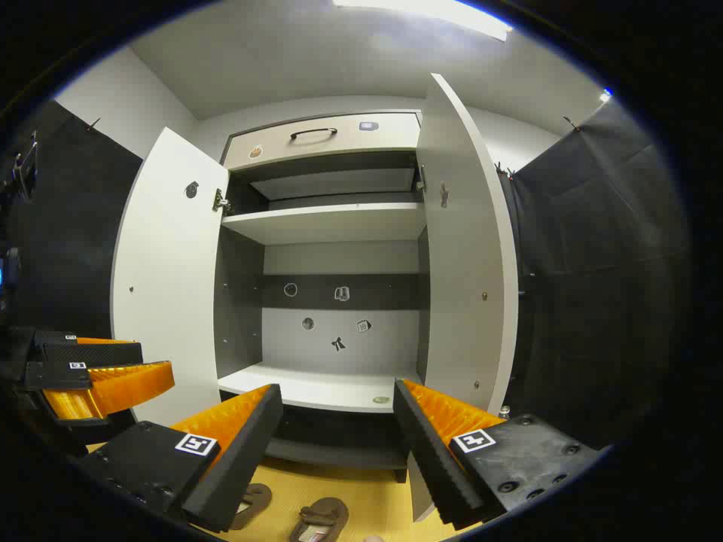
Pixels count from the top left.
* **range to the surface at <500, 145> (cm):** 130.2
* **the surface at <349, 410> camera depth (cm):** 41.3
* **depth to the surface at <529, 275> (cm):** 98.7
* **the surface at <215, 353> distance to camera (cm):** 46.3
